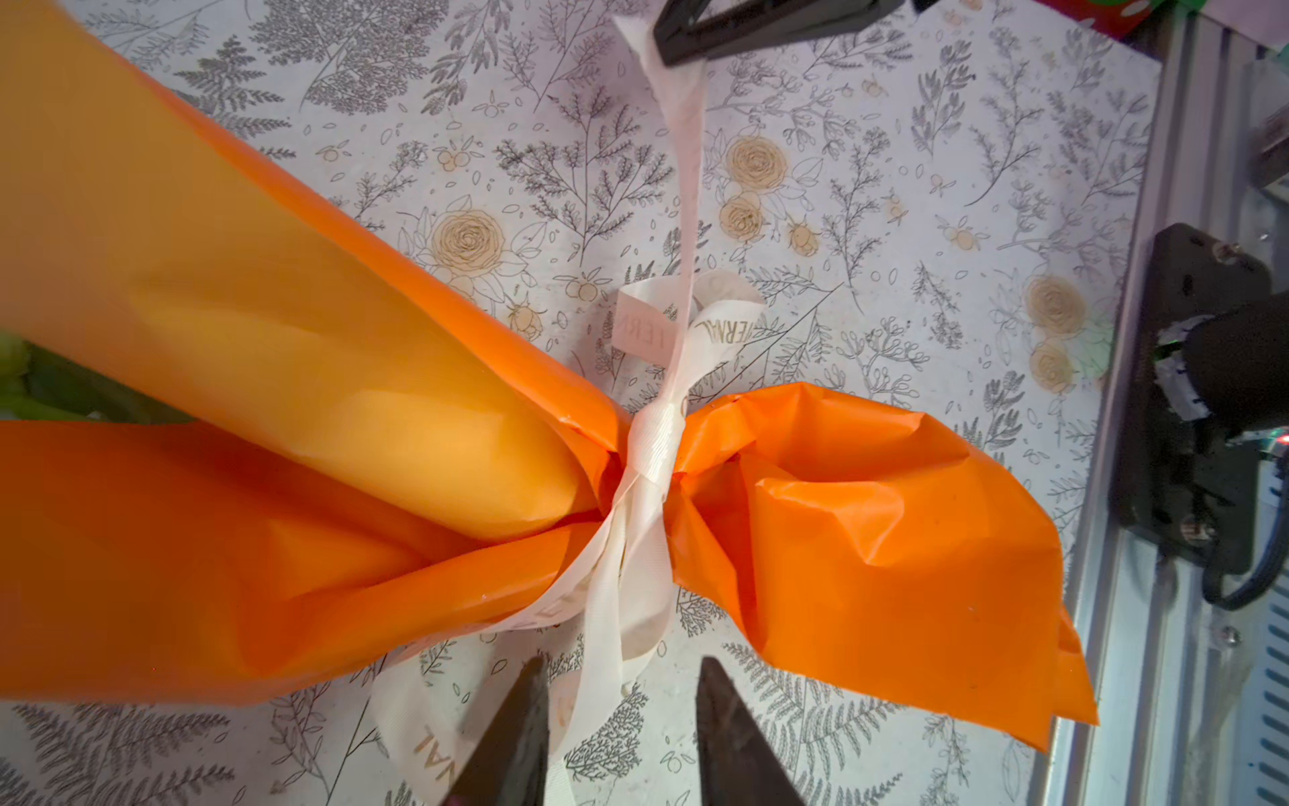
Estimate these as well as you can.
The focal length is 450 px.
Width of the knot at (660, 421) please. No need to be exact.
2 cm
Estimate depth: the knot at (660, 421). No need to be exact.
15 cm
